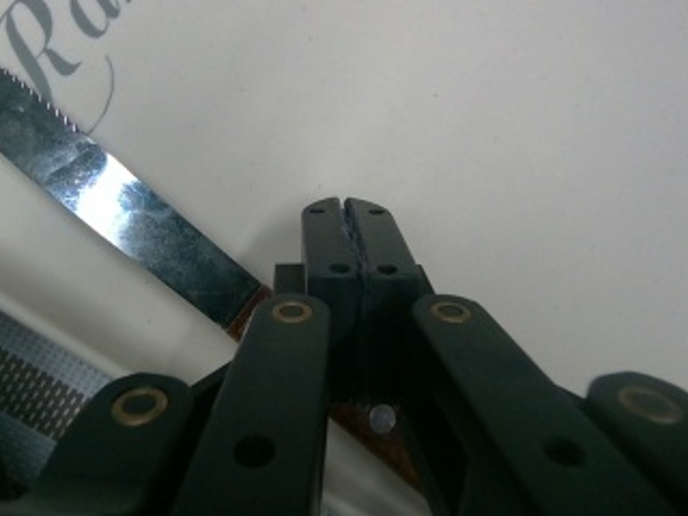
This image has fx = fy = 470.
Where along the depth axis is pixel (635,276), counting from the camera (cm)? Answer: ~12.7 centimeters
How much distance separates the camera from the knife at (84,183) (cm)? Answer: ~10.3 centimeters
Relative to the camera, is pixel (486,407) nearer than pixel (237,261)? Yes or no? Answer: yes
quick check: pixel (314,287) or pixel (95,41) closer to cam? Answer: pixel (314,287)
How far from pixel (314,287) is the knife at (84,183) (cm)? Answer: ~6.3 centimeters
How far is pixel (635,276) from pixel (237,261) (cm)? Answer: ~10.2 centimeters
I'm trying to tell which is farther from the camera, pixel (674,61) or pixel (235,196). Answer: pixel (674,61)
